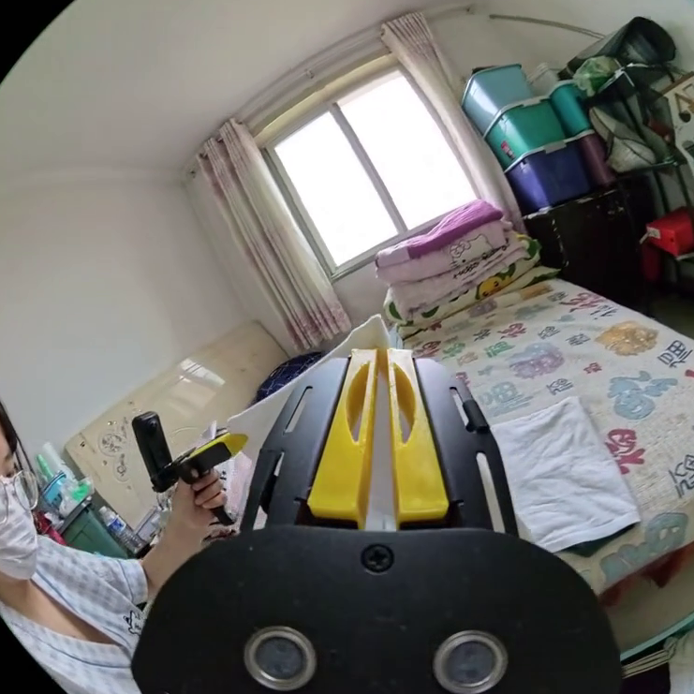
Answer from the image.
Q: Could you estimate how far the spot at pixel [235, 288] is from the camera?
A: Roughly 3.19 m from the viewpoint.
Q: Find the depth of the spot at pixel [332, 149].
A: 2.54 m.
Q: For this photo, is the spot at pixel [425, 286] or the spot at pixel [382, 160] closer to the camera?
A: The spot at pixel [425, 286] is nearer.
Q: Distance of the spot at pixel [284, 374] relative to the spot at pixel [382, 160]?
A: approx 2.49 m
